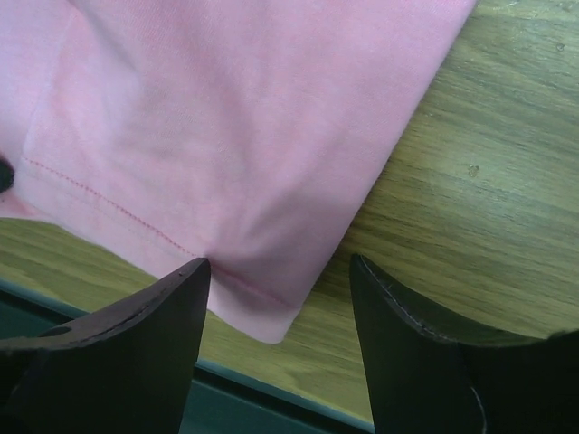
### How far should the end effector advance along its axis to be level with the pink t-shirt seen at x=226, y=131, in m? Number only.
0.033

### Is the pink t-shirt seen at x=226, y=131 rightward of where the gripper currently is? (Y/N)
N

